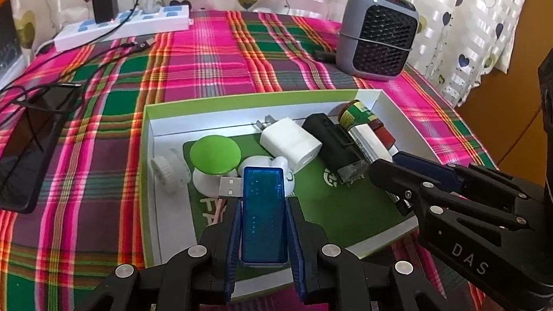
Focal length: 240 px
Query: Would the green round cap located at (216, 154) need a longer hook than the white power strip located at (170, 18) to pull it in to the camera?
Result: no
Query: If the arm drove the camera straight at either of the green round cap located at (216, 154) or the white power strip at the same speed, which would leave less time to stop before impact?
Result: the green round cap
